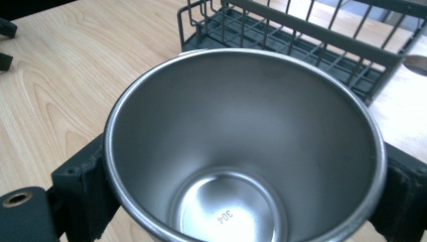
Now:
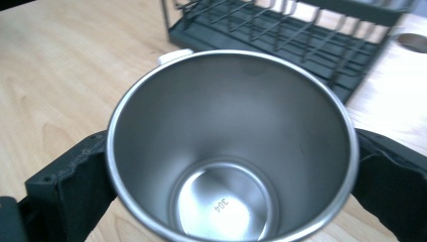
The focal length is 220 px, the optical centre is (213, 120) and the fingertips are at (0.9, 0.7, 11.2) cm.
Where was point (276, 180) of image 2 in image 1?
[285, 195]
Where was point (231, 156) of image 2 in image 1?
[239, 166]
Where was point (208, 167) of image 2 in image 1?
[215, 175]
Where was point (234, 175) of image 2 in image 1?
[241, 186]
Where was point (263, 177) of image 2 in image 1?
[272, 191]
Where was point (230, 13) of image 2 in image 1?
[242, 32]
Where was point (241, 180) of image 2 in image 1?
[248, 192]
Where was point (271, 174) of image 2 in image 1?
[281, 189]
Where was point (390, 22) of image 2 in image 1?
[391, 64]
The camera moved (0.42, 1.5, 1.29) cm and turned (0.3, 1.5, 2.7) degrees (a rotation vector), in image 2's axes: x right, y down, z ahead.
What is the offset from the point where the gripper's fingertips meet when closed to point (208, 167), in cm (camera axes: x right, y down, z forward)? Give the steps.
Match in image 1: (215, 175)
Lens distortion: small
With the camera's turn undone = (215, 175) rotated by (-0.3, -1.5, -2.7) degrees = (212, 176)
Parallax in y = 176 - 167 = 9 px, too small to triangulate
Depth ≈ 12.5 cm
Right of the camera = (x - centre x) · depth / focal length = (208 - 213) · 12.5 / 220 = -0.3 cm
Down from the camera = (y - centre y) · depth / focal length = (167 - 120) · 12.5 / 220 = 2.7 cm
From the fingertips = (right, down, depth) - fingertips = (-0.3, 2.7, 12.5) - (0.9, 0.7, 11.2) = (-1.2, 2.0, 1.3) cm
Is that point where the fingertips would close? no
